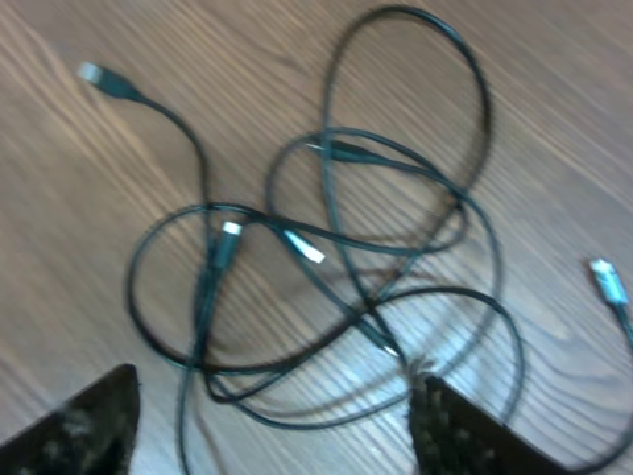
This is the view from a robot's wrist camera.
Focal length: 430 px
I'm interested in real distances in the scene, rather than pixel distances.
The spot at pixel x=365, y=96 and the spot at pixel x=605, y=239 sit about 7.4 in from each other.
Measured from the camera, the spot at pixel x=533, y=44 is 12.5 in away.
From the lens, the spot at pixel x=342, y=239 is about 11.6 in away.
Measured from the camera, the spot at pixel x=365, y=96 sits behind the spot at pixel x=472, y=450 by 9.5 in.
